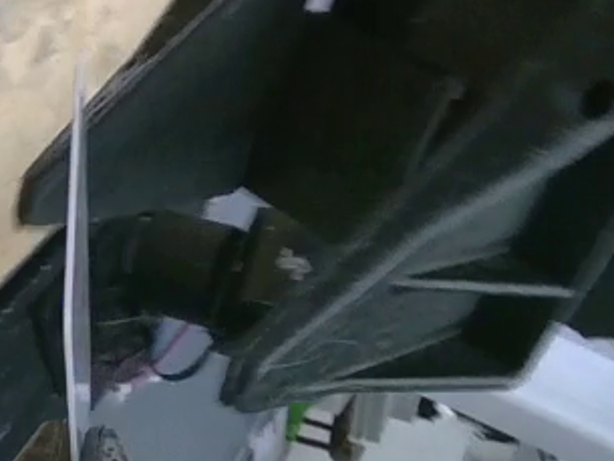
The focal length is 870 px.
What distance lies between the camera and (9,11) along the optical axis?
369 millimetres

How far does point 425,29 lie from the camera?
0.200 metres

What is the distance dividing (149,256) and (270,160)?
280 mm

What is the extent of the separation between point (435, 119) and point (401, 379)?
0.188 feet

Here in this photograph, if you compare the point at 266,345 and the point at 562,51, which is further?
the point at 562,51

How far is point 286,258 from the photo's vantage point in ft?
1.473

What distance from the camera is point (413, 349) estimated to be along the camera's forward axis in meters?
0.184

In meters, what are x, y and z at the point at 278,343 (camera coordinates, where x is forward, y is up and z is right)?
(0.147, -0.019, -0.005)

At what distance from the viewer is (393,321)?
17.1 cm

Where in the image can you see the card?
(79,270)

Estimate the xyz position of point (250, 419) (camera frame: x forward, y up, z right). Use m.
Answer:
(0.864, -0.190, -0.058)

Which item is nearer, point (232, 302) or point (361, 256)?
point (361, 256)

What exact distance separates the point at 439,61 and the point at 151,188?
0.068 meters

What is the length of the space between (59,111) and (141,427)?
0.267 meters

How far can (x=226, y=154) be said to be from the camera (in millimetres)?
216

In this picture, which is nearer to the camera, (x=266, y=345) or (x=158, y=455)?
(x=266, y=345)

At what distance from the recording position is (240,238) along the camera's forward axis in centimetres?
50.2

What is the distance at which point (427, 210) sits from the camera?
158 mm
